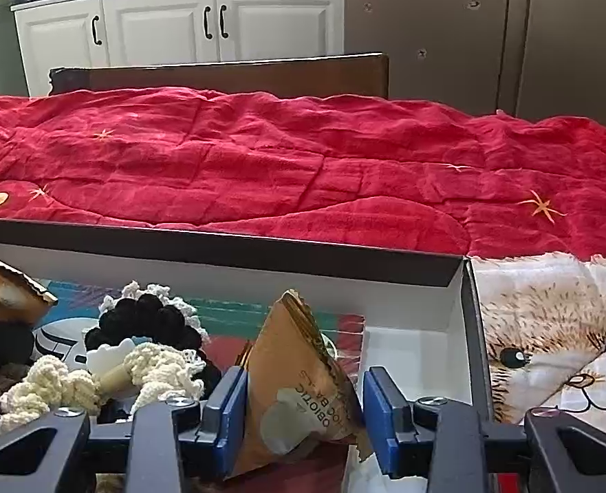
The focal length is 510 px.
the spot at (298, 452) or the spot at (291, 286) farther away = the spot at (291, 286)
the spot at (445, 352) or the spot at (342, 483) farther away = the spot at (445, 352)
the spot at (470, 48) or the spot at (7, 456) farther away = the spot at (470, 48)
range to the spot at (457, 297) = 200 millimeters
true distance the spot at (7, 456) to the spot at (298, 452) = 93 millimeters
